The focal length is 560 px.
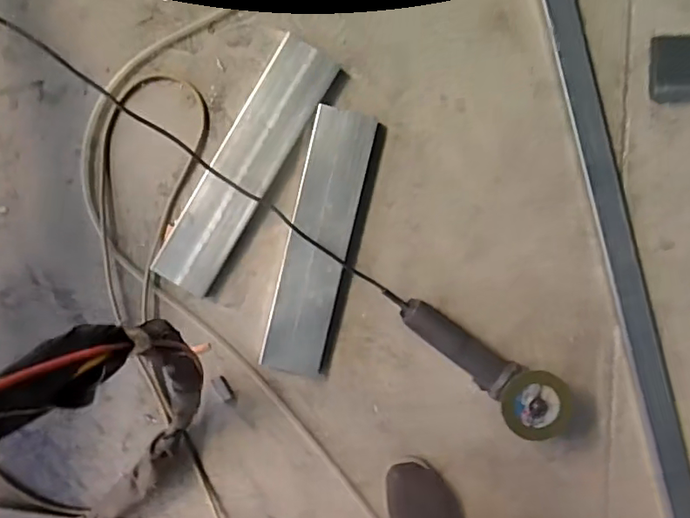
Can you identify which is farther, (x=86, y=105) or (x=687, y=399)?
(x=687, y=399)

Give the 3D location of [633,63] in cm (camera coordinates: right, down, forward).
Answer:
(48.6, -32.9, 93.5)

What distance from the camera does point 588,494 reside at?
3.160 ft

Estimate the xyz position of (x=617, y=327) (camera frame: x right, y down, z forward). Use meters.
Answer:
(0.467, 0.117, 0.953)

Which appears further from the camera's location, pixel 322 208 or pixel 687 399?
pixel 687 399

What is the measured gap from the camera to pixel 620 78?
941 mm

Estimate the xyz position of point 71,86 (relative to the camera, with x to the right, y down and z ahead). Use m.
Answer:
(-0.438, -0.275, 0.891)

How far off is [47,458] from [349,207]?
677 mm

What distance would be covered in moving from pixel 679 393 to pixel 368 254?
0.623 m

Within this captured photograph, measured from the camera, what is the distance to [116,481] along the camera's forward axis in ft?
3.116

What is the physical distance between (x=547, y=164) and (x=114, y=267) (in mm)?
744

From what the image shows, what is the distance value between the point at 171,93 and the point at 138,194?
17.3cm

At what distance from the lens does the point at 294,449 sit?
3.161 ft

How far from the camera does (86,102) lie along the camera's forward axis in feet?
2.946

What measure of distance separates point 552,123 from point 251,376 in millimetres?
662

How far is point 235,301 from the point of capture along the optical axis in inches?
37.00

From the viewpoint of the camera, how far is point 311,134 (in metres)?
0.913

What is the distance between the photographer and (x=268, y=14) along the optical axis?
898 mm

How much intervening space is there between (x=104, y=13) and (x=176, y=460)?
0.761 meters

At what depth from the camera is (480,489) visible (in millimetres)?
964
